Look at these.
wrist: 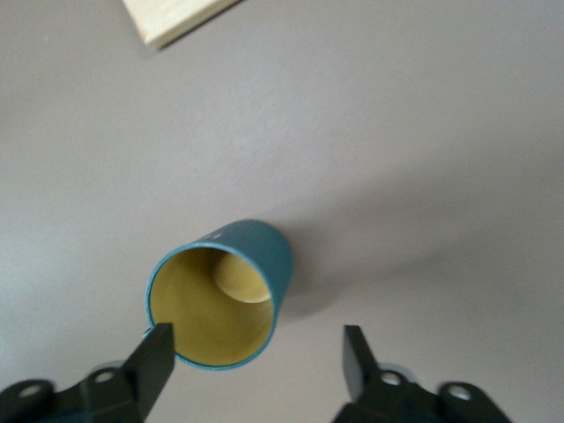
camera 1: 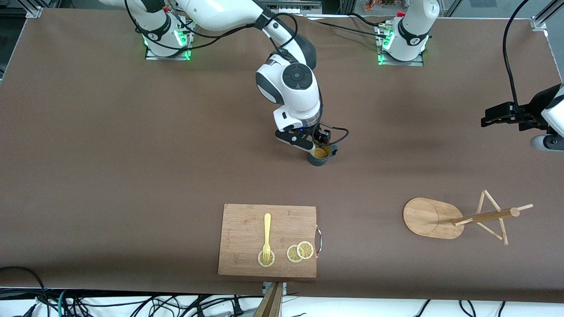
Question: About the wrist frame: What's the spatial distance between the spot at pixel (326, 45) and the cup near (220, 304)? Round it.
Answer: 22 cm.

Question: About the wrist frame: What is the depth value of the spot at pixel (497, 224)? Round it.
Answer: 26 cm.

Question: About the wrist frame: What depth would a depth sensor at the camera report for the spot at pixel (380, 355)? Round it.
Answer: 29 cm.

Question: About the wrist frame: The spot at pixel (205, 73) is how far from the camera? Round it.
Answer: 28 cm.

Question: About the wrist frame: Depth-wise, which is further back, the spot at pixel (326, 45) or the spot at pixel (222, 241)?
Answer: The spot at pixel (326, 45).

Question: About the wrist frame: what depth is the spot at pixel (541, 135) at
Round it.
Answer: 24 cm.

